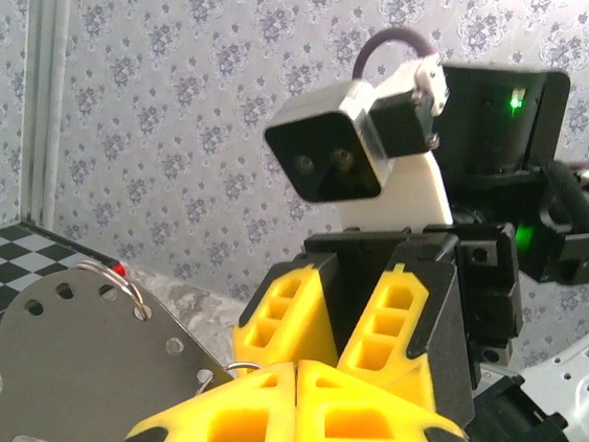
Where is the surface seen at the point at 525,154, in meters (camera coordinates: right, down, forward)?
(0.123, -0.035, 0.219)

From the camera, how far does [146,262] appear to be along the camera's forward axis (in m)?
0.776

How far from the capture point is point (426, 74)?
0.155 meters

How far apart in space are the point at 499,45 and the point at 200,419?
657mm

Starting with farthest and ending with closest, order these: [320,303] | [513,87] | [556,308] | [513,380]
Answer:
[556,308] → [513,380] → [513,87] → [320,303]

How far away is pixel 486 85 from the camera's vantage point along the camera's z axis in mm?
197

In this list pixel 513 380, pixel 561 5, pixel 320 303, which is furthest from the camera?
pixel 561 5

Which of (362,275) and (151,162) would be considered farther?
(151,162)

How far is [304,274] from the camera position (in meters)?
0.167

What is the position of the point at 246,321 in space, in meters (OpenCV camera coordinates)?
(-0.019, 0.039, 0.160)

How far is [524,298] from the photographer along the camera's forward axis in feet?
2.190

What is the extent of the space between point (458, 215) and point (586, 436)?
274 mm

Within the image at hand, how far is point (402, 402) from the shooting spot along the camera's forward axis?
70 mm

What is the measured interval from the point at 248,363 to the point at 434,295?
66 mm

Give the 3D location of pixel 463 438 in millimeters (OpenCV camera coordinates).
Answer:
(25, 32, 60)

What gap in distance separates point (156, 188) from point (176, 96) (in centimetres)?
16.5

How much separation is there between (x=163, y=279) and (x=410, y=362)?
23.83 inches

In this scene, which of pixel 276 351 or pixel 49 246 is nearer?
pixel 276 351

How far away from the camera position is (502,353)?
6.46 inches

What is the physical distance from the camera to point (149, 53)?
66.8 cm

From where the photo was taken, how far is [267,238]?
72.1cm

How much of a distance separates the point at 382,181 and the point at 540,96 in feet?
0.362

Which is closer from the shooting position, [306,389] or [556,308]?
[306,389]
